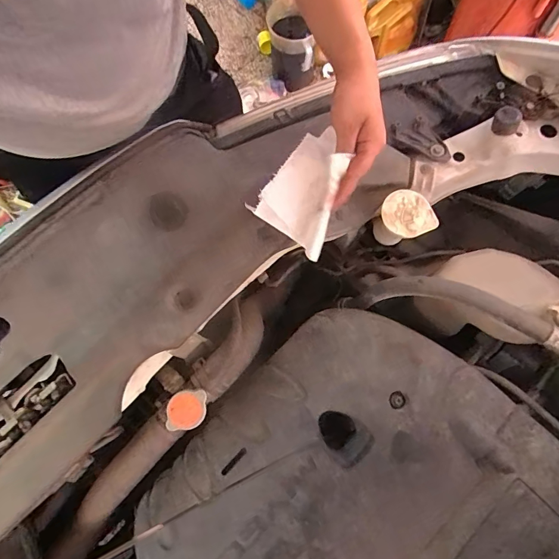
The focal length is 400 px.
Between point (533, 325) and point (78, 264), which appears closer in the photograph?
point (533, 325)

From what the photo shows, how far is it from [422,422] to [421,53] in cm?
48.8

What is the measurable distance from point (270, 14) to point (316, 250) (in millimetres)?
1290

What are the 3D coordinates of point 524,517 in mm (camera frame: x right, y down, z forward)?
(274, 267, 448)

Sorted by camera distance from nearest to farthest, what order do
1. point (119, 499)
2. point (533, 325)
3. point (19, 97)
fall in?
point (19, 97)
point (533, 325)
point (119, 499)

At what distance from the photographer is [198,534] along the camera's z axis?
1.494ft

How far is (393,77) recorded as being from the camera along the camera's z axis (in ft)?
1.783

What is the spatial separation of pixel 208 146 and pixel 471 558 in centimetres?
59.1

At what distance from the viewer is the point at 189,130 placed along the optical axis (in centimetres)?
55.3

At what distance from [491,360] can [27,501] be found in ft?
2.042

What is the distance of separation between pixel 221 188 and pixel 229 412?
11.72 inches

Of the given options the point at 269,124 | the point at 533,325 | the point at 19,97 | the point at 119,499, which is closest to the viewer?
the point at 19,97

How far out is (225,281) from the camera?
1.596 ft

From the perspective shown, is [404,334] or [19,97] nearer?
[19,97]

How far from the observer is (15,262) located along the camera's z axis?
1.573ft

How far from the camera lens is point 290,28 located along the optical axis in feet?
4.786

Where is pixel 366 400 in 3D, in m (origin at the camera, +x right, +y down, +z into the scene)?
(0.104, 0.144, 0.477)

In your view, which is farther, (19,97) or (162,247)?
(162,247)

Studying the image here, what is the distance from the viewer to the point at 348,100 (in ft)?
1.403

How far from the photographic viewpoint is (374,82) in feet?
1.452

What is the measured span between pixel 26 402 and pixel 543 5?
1.385 meters

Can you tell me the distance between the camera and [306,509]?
0.449 metres

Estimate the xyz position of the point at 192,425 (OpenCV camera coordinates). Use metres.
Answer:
(-0.101, 0.169, 0.462)
